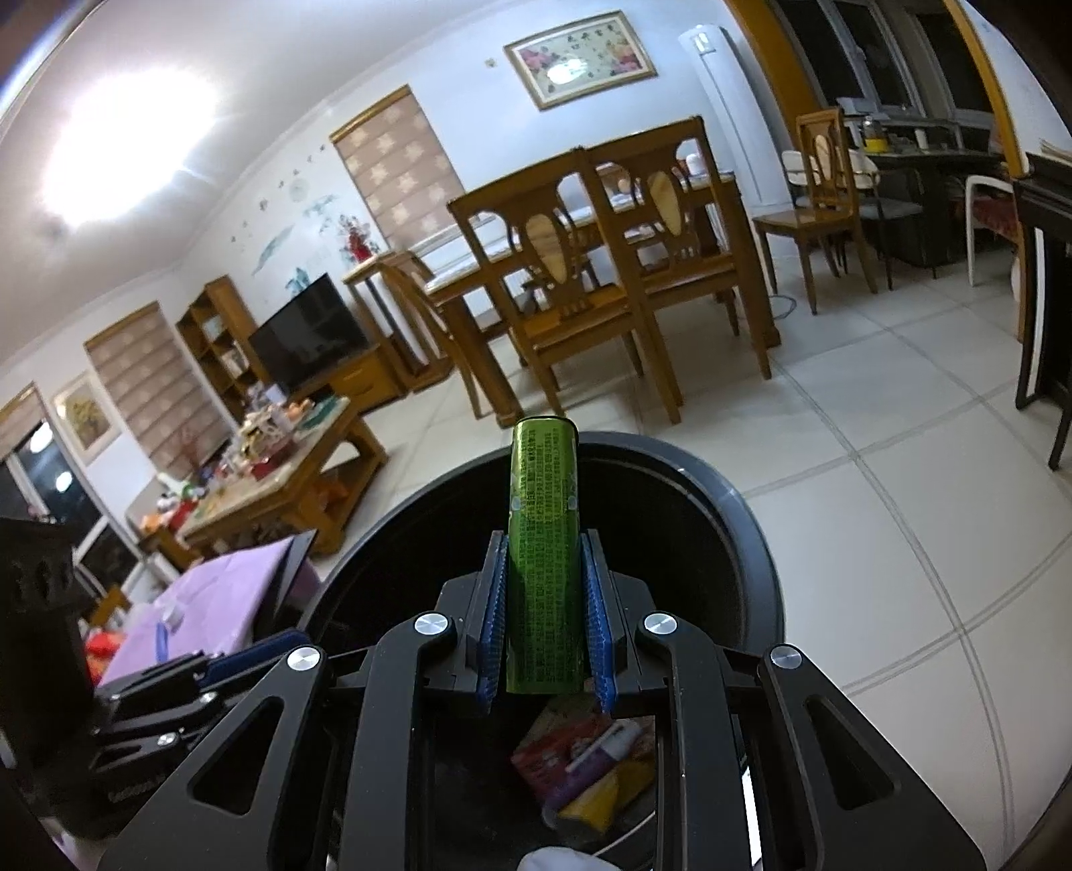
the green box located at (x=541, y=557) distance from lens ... 11 cm.
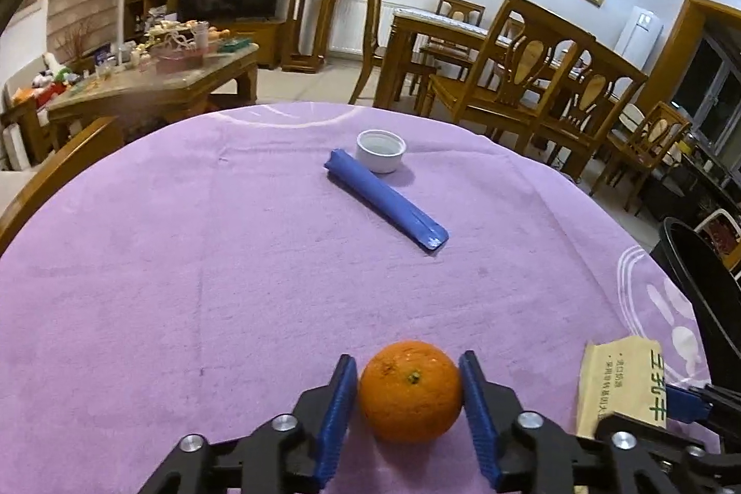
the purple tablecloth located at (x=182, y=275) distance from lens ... 12 cm.
